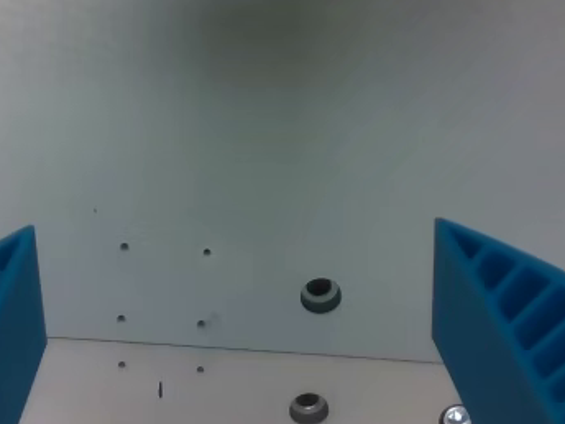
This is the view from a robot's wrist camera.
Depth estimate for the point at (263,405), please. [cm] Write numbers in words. Thirty-seven centimetres
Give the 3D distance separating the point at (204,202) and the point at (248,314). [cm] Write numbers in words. Five centimetres
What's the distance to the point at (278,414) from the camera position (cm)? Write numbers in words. Thirty-seven centimetres
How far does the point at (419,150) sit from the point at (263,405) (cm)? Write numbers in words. Eleven centimetres
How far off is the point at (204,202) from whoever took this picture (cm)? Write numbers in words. Thirty-three centimetres
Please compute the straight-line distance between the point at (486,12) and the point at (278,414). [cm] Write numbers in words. Sixteen centimetres
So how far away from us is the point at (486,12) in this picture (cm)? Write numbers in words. Thirty-one centimetres
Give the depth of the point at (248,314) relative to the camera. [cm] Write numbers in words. Thirty-five centimetres
